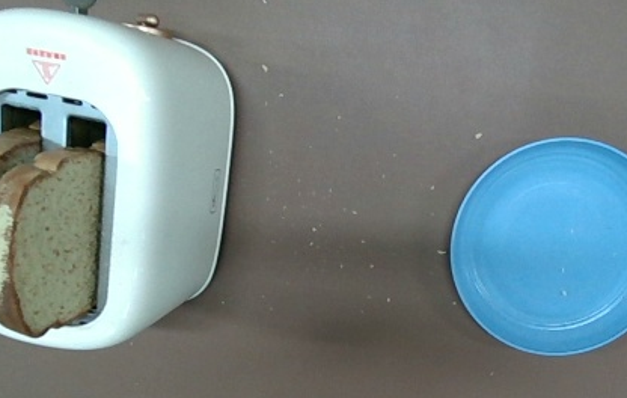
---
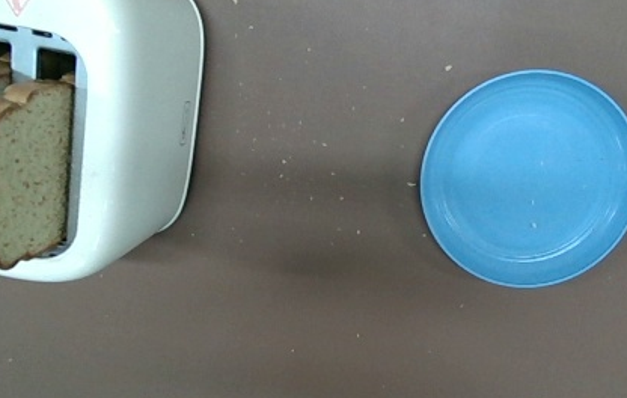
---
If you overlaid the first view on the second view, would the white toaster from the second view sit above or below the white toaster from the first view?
above

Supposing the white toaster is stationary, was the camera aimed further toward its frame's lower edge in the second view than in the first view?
yes

